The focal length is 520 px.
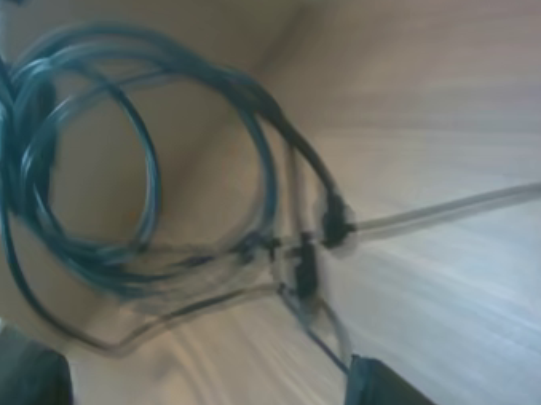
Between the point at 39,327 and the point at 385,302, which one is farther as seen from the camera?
the point at 39,327

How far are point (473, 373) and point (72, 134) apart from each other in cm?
71.0

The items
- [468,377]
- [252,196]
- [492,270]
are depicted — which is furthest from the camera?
[252,196]

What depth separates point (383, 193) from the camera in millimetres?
528

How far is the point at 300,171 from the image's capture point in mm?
658

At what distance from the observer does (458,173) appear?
0.474 m

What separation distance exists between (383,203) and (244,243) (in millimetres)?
209

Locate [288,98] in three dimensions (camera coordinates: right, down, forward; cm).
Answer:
(2.5, -16.0, 79.4)

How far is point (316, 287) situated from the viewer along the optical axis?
20.76 inches

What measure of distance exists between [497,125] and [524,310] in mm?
177

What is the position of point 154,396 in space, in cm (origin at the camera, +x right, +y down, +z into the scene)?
(-14.5, 24.0, 63.2)

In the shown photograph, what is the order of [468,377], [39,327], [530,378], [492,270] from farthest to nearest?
[39,327]
[492,270]
[468,377]
[530,378]

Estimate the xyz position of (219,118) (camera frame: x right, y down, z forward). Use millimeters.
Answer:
(-96, -154, 945)

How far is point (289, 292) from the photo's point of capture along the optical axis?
0.551 meters

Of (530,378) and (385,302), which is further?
(385,302)

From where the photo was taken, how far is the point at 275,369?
0.506m

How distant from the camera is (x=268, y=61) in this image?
3.037 ft

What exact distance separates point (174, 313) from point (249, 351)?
18.7 cm

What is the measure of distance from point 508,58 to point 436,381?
30.8 centimetres

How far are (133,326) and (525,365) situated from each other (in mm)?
568

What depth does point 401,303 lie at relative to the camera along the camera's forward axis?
444mm

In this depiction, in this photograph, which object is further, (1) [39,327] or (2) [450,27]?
(1) [39,327]

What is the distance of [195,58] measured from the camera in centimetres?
90.7
